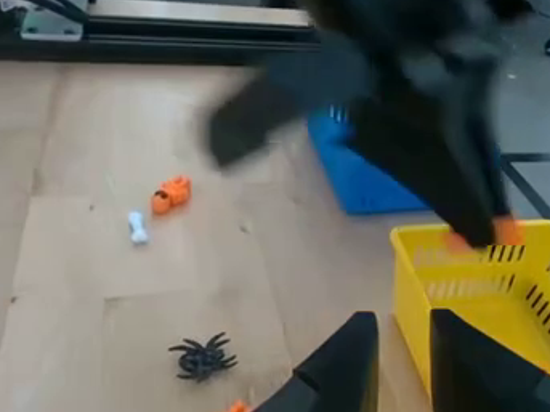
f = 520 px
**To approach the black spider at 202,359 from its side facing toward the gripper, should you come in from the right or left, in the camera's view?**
right

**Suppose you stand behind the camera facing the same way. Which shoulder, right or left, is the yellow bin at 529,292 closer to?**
right

